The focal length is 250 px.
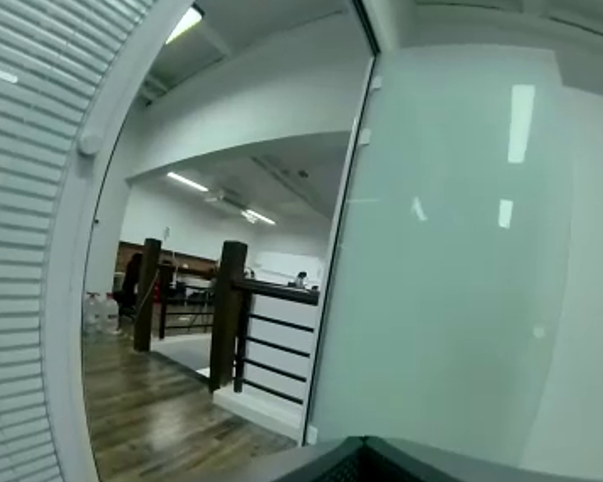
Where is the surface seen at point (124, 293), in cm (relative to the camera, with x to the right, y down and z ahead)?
(-304.5, 72.0, 405.6)

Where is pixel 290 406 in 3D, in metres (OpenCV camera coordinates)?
(-0.128, 1.188, 1.613)

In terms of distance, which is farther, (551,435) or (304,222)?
(304,222)

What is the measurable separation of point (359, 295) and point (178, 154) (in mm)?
2929

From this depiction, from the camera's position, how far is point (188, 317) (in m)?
3.823

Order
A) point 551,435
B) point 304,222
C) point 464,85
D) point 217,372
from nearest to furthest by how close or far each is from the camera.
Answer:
point 551,435, point 464,85, point 217,372, point 304,222

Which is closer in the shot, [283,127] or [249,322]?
[249,322]

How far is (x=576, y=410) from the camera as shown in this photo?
15.72 inches

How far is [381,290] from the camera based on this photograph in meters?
0.929

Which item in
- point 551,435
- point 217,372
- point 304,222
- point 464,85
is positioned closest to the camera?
point 551,435

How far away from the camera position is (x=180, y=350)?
280.2cm

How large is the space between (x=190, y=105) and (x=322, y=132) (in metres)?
2.245

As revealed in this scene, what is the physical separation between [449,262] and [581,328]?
1.730 ft

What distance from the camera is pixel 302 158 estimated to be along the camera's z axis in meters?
3.889

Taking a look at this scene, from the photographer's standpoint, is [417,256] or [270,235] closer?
[417,256]

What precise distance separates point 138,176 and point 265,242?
2.158 metres

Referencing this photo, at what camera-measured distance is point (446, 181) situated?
90.0 centimetres

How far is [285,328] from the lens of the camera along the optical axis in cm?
175.6

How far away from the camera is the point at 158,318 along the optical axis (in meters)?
3.328

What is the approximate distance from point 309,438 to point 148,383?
1.681m

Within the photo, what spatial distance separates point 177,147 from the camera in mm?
3106

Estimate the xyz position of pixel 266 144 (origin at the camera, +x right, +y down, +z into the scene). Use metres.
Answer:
(-0.314, -0.848, 2.320)

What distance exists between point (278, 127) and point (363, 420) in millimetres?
2226
